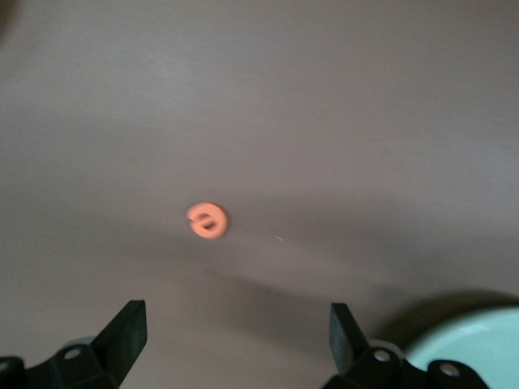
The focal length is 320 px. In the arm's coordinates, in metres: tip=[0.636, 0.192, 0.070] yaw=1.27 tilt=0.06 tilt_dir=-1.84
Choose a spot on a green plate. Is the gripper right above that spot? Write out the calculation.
Green plate: at (474, 350)
Going straight down, the gripper lands at: (252, 263)
Error right in the picture ≈ 0.162 m
Error up in the picture ≈ -0.063 m
Picture right, in the arm's axes = (cos(yaw), sin(yaw)) = (cos(1.27), sin(1.27)) = (0.296, 0.955)
Picture up, in the arm's axes = (-sin(yaw), cos(yaw)) = (-0.955, 0.296)
Move = error right × picture right + error up × picture up = 0.162 × (0.296, 0.955) + (-0.063) × (-0.955, 0.296) = (0.108, 0.136) m
Goal = tip + move = (0.636, 0.192) + (0.108, 0.136) = (0.744, 0.328) m
Length of the move = √(0.108² + 0.136²) = 0.174 m
Lined up (within 0.02 m)? 0.174 ≥ 0.02, so no
